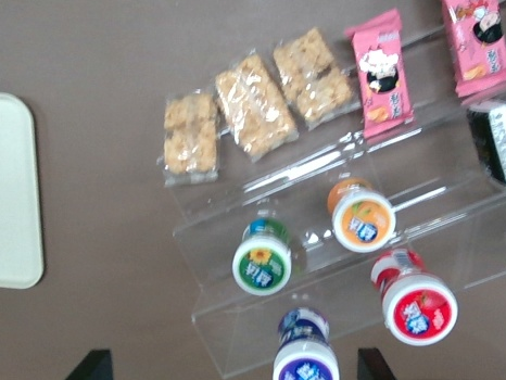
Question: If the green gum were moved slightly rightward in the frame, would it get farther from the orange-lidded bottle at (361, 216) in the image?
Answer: No.

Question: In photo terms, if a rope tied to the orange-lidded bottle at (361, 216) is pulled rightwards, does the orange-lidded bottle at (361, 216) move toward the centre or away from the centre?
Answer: Away from the centre.

